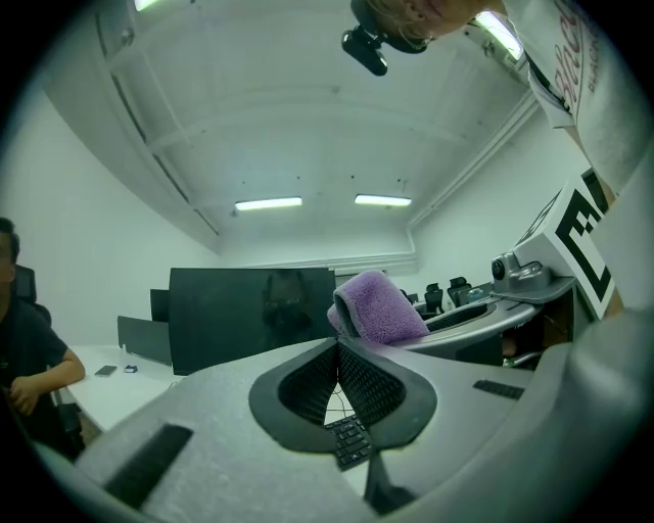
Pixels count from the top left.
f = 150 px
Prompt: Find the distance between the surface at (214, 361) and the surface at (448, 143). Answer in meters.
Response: Estimated: 3.848 m.

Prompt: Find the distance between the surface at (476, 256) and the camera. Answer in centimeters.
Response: It's 225.5 cm away.

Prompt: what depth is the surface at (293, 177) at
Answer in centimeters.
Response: Approximately 266.1 cm.

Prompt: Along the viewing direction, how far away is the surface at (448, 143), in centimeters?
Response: 199.6 cm, roughly.

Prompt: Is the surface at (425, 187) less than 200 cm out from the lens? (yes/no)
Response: No.

